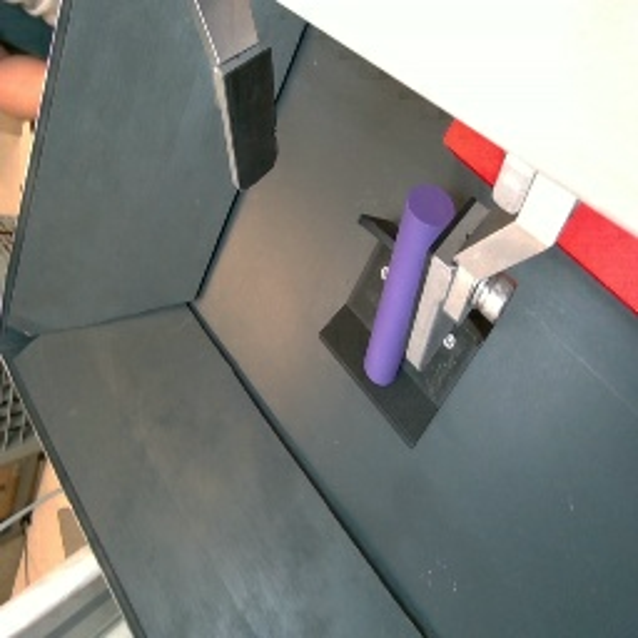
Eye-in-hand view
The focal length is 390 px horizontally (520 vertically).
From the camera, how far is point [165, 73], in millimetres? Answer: approximately 403 millimetres
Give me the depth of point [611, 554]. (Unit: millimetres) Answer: approximately 310 millimetres
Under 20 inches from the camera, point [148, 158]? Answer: yes
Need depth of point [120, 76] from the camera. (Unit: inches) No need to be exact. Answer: approximately 16 inches
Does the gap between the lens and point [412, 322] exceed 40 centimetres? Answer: no
